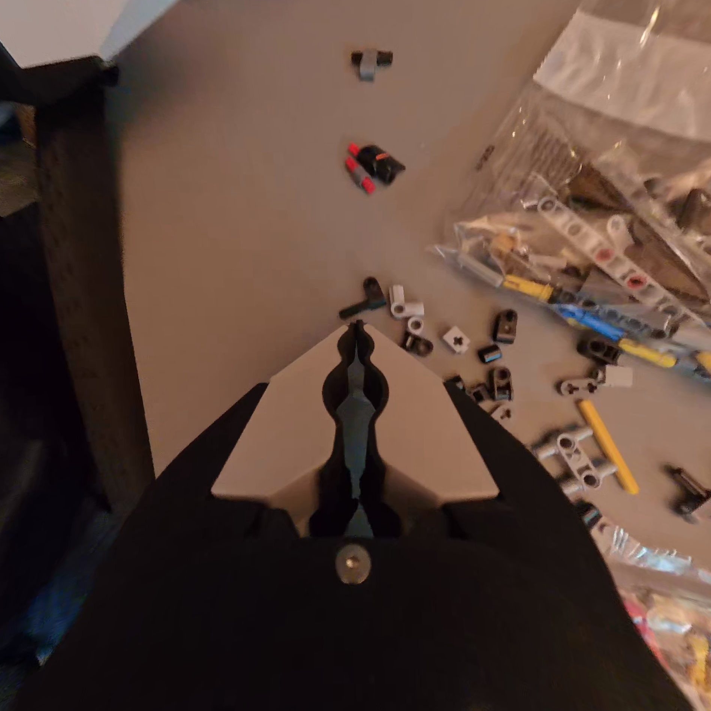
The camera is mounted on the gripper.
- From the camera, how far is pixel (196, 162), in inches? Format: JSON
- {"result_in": 7.4}
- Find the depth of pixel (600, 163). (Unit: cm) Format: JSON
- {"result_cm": 13.4}
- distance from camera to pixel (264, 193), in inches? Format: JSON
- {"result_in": 6.9}
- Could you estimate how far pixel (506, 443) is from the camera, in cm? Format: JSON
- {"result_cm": 7.5}
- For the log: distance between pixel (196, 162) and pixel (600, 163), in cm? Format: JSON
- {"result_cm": 21.7}
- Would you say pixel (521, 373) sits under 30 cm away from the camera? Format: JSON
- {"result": true}
